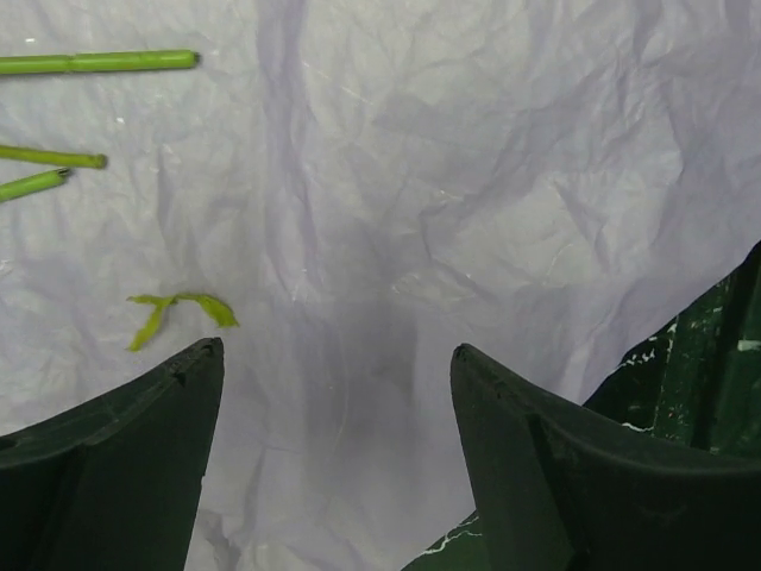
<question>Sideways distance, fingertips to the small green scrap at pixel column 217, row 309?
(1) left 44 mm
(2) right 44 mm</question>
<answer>1</answer>
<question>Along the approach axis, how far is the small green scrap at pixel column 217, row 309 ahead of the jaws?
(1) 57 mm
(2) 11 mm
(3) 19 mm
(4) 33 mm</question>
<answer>4</answer>
